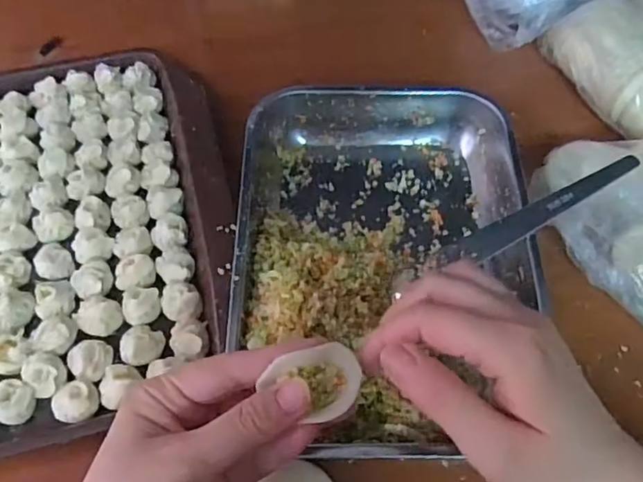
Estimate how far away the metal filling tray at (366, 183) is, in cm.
36.1
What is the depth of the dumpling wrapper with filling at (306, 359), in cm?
25.2
